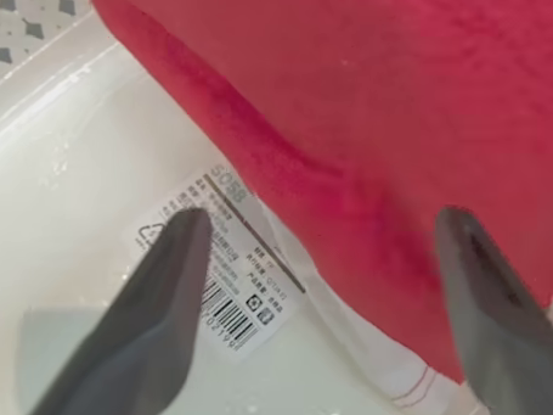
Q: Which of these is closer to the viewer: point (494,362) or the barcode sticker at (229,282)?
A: Point (494,362).
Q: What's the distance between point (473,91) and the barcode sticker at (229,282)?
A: Approximately 13.0 centimetres.
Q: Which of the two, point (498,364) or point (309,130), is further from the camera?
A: Point (309,130).
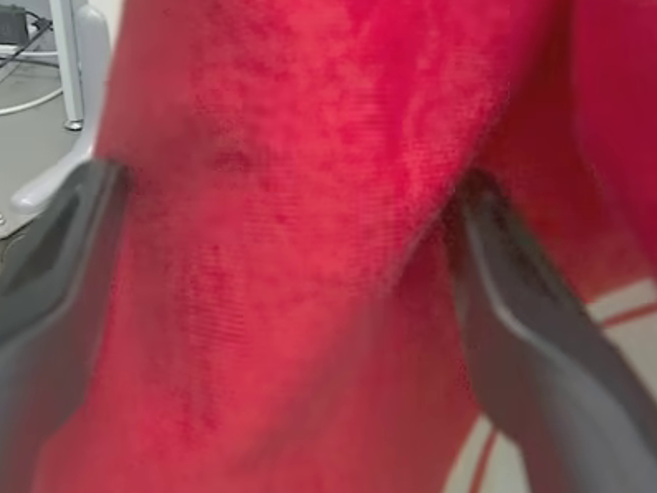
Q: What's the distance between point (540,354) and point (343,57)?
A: Approximately 3.7 centimetres.
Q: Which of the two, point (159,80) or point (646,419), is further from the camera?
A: Point (159,80).
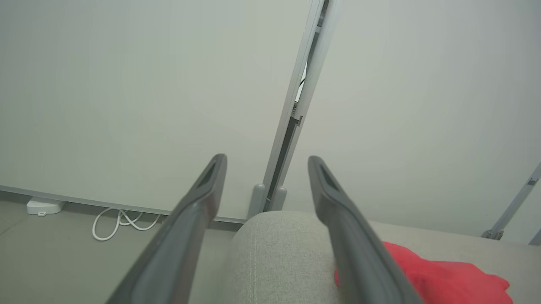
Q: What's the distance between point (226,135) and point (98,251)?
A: Approximately 51.7 centimetres.
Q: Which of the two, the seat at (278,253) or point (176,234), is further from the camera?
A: The seat at (278,253).
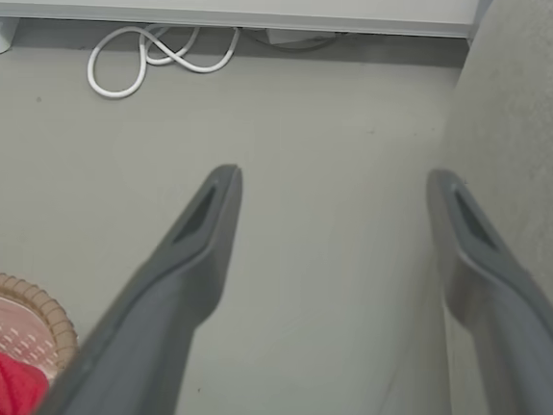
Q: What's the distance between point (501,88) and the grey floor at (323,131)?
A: Approximately 35.8 centimetres.
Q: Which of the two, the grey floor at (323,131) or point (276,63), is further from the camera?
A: Point (276,63).
